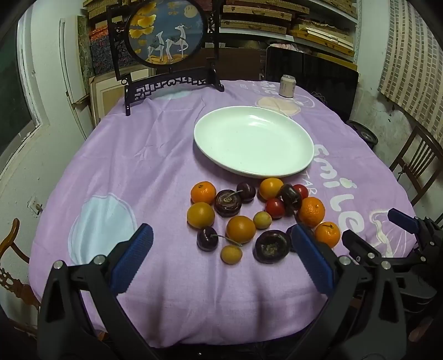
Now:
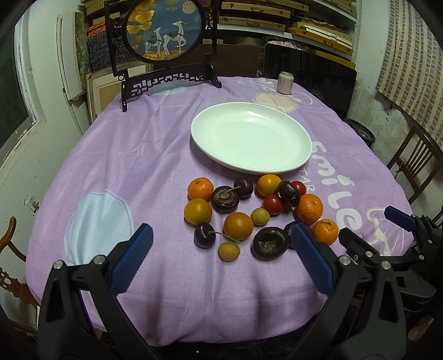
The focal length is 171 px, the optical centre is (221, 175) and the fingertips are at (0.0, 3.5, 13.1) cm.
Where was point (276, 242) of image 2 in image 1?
[278, 245]
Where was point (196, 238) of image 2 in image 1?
[199, 241]
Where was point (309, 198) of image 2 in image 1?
[311, 201]
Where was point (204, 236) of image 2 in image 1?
[207, 239]
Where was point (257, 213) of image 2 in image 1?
[259, 217]
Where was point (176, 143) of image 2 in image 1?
[179, 147]
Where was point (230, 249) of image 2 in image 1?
[232, 253]
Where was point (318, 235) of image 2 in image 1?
[319, 237]
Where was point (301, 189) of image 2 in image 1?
[303, 192]
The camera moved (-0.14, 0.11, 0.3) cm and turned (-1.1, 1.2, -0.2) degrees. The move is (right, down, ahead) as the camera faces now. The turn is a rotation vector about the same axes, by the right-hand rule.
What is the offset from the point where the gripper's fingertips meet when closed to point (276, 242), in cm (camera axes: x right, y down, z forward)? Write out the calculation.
Same point in image 1: (278, 245)
Lens distortion: too large to triangulate
Estimated depth ≈ 18.5 cm
Right of the camera ≈ 6.5 cm
Down from the camera ≈ 7.9 cm
From the fingertips = (right, down, depth) − fingertips = (6.5, 7.9, 18.5) − (0.0, 3.5, 13.1) = (6.5, 4.4, 5.4) cm
Between the fingers? no
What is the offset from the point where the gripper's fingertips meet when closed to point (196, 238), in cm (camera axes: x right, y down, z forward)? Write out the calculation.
Same point in image 1: (199, 241)
Lens distortion: small
Without the rotation = (199, 241) rotated by (1.1, -1.2, 0.2) degrees = (195, 237)
Shift in x = 195 − 196 = -1 px, too small to triangulate
Estimated depth ≈ 19.5 cm
Right of the camera ≈ -3.0 cm
Down from the camera ≈ 7.5 cm
From the fingertips = (right, down, depth) − fingertips = (-3.0, 7.5, 19.5) − (0.0, 3.5, 13.1) = (-3.0, 4.0, 6.4) cm
Between the fingers? no
